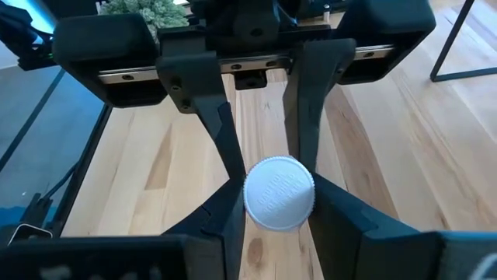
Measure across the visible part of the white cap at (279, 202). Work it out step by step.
Real size ≈ 2.7 cm
Endpoints: (279, 155), (279, 231)
Apparent size = 231 − 155 = 76 px
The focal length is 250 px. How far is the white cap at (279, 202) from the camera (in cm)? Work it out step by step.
Depth = focal length × real size ÷ apparent size = 250 × 2.7 ÷ 76 = 8.9 cm
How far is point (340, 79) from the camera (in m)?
0.16
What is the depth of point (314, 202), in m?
0.09
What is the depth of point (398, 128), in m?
0.33
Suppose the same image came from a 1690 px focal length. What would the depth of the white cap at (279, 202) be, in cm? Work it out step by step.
Depth = focal length × real size ÷ apparent size = 1690 × 2.7 ÷ 76 = 60.0 cm
